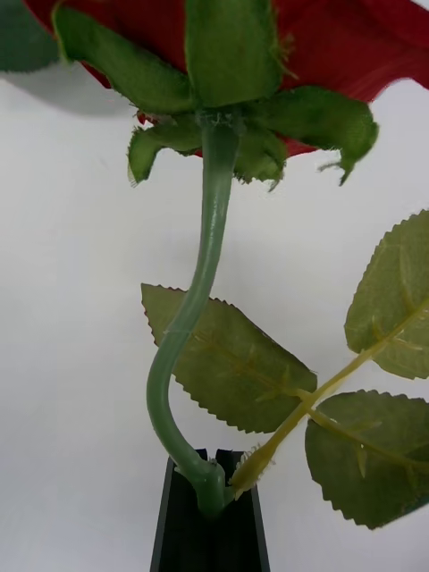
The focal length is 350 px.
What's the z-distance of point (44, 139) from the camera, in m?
0.225
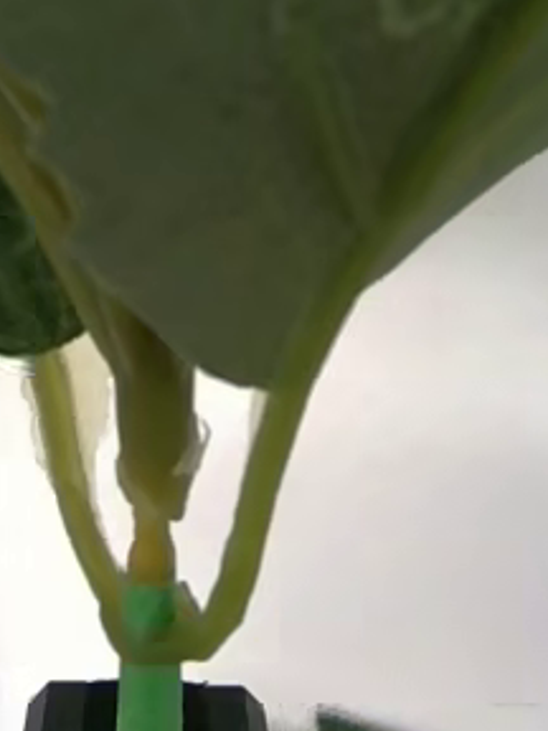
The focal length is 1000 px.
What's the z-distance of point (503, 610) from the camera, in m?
0.292
